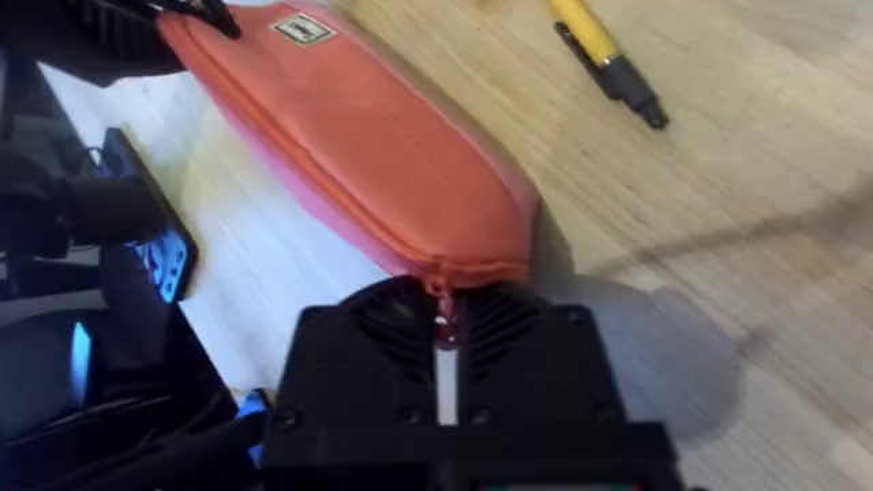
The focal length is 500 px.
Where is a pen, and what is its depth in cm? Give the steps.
Position in the image: (622, 83)
Endpoints: (592, 75), (621, 53)
Apparent span = sqrt((621 - 592)^2 + (75 - 53)^2) = 36 px
Real span: about 1.4 cm
Distance from the camera = focal length * real span / apparent span = 500 * 1.4 / 36 = 19.4 cm
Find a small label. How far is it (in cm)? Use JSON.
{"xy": [302, 27], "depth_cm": 26.7}
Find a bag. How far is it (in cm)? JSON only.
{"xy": [383, 168], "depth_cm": 19.4}
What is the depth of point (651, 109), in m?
0.20
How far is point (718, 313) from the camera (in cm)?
19.4
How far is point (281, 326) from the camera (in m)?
0.37
